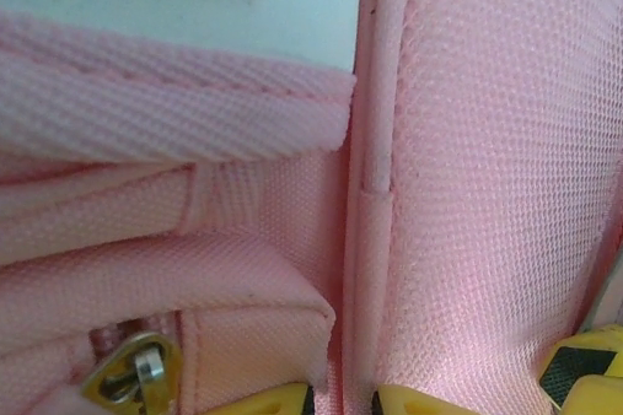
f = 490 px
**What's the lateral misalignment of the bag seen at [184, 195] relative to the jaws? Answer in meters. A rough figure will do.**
Left by 0.02 m

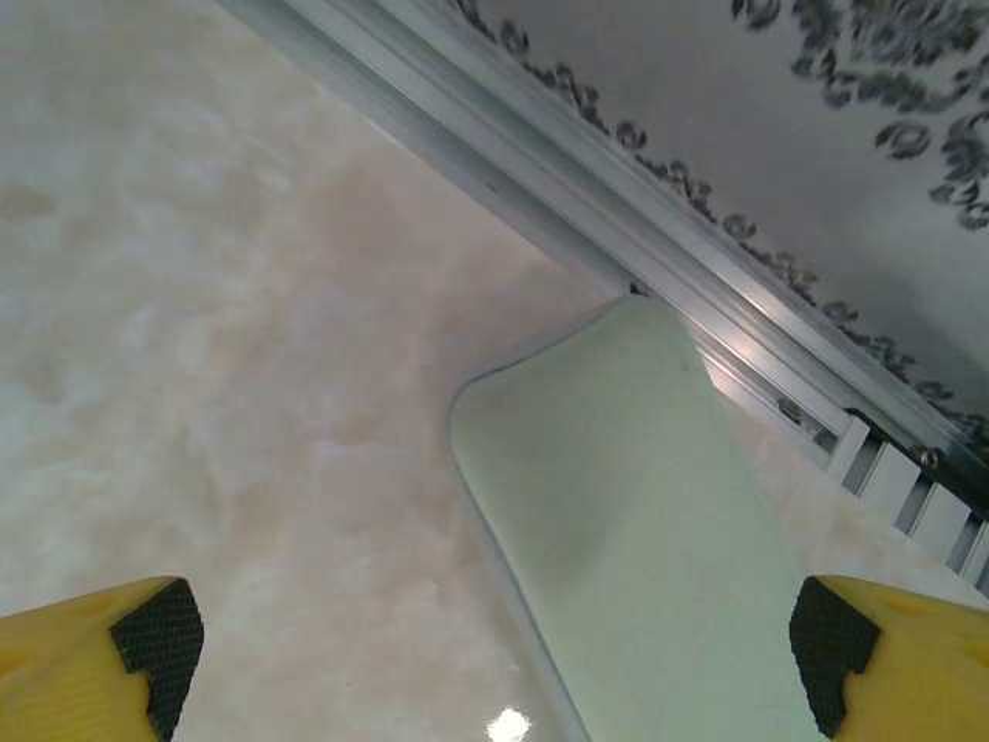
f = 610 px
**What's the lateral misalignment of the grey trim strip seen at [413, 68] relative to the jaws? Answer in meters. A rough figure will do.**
Left by 0.03 m

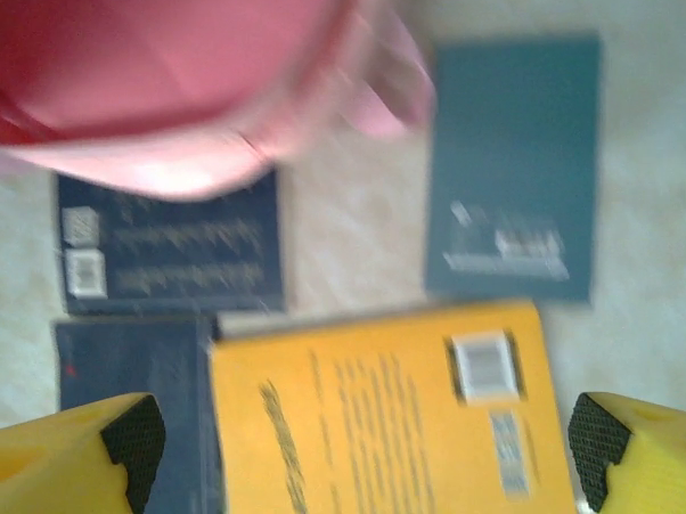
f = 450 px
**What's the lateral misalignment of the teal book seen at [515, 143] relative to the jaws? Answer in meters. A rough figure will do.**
Right by 0.09 m

